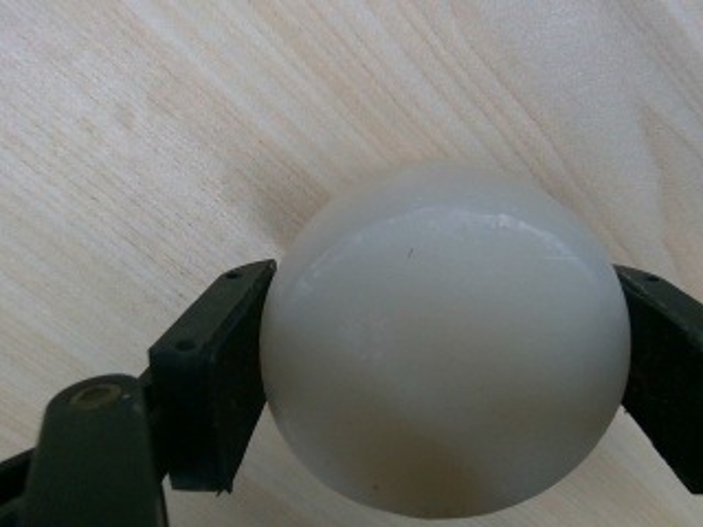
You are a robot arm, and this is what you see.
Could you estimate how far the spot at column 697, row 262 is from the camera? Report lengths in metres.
0.123 m, roughly.

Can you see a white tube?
No

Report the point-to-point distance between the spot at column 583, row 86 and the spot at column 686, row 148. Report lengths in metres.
Just about 0.032 m.

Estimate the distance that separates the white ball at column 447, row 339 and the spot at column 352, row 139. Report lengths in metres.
Best guess: 0.061 m.

